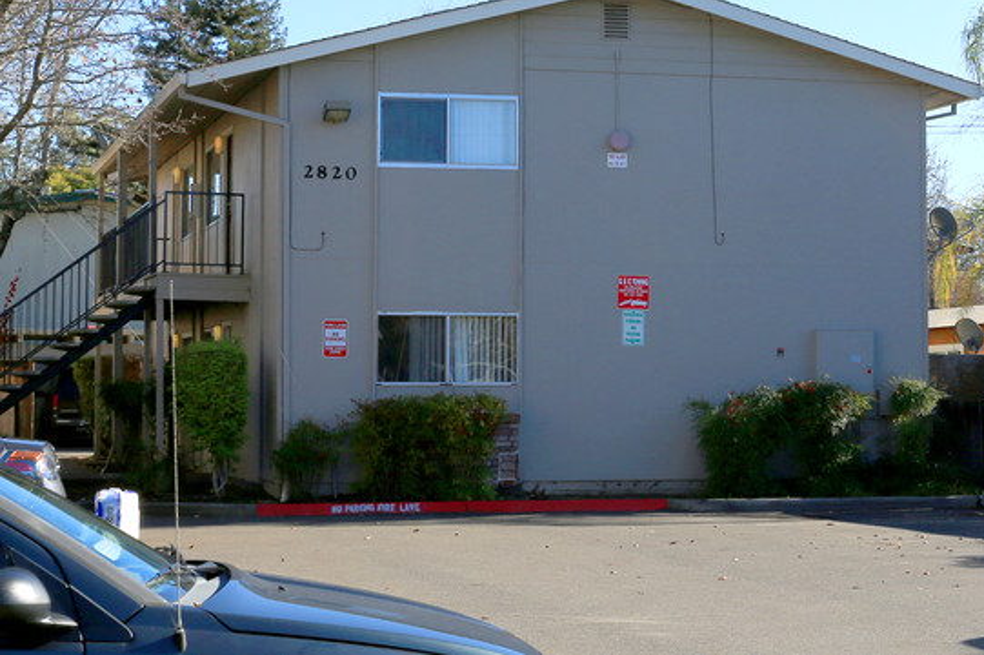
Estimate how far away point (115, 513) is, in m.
8.156
